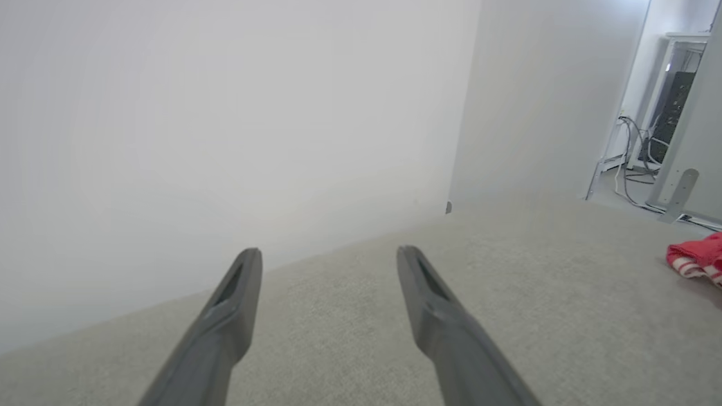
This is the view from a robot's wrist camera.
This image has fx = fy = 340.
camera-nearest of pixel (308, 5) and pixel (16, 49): pixel (16, 49)
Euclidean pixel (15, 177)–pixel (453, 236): 18.2 in
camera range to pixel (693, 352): 10.4 in
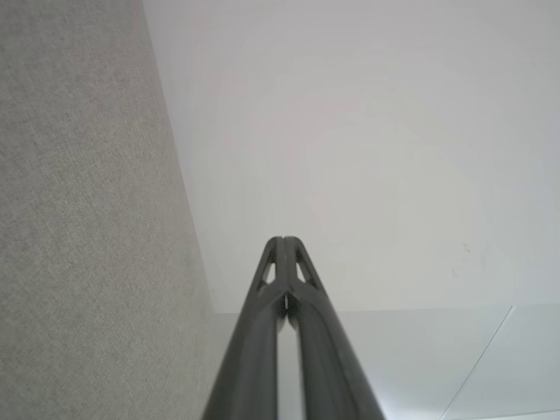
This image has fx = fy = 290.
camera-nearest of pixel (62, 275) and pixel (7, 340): pixel (7, 340)
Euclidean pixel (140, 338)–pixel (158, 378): 2.8 in
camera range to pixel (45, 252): 6.8 in
